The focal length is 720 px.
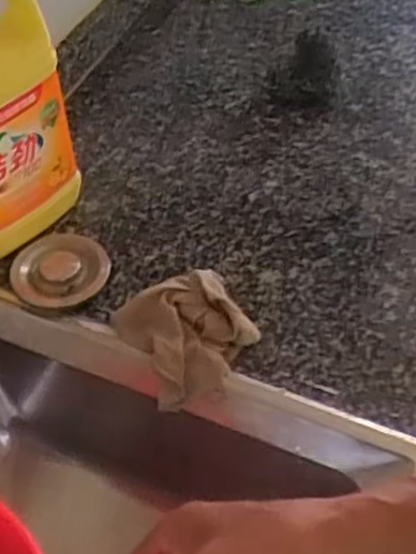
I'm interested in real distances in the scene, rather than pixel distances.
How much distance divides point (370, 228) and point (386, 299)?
0.081m

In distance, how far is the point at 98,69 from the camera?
2.731ft

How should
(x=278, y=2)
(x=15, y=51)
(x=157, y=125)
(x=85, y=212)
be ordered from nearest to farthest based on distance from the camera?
(x=15, y=51) < (x=85, y=212) < (x=157, y=125) < (x=278, y=2)

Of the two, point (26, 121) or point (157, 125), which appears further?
point (157, 125)

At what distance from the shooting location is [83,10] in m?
0.941

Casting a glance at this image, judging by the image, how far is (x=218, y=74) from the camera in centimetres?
83.0

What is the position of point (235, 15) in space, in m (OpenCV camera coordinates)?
(0.035, -0.338, 0.904)

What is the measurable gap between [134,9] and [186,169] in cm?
28.1

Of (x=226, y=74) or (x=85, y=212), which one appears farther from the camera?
(x=226, y=74)

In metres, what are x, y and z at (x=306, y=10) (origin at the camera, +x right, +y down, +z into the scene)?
(0.130, -0.352, 0.923)

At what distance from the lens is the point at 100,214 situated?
696 mm

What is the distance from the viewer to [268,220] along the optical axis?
688mm

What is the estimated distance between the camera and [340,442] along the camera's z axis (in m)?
0.552

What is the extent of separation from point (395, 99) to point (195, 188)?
259 millimetres

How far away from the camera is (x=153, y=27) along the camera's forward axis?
0.897 metres

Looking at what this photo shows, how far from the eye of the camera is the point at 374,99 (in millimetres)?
788

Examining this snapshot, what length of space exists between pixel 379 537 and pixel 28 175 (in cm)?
39.6

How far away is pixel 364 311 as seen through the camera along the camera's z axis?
621mm

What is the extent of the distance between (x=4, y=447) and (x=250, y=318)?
294 mm

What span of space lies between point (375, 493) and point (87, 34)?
2.054 ft

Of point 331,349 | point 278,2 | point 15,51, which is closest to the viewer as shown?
point 15,51

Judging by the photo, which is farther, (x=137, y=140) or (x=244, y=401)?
(x=137, y=140)

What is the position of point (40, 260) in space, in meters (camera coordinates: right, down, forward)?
(-0.149, -0.015, 0.637)
